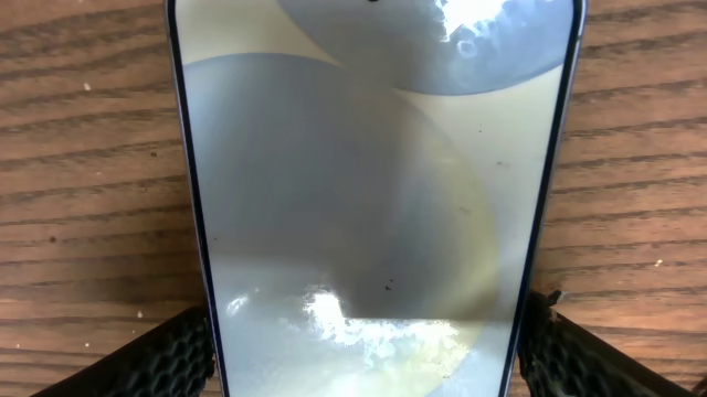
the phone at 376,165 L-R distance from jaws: 0.5 cm right.
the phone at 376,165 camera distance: 7.2 cm.
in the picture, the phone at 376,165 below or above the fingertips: Above.
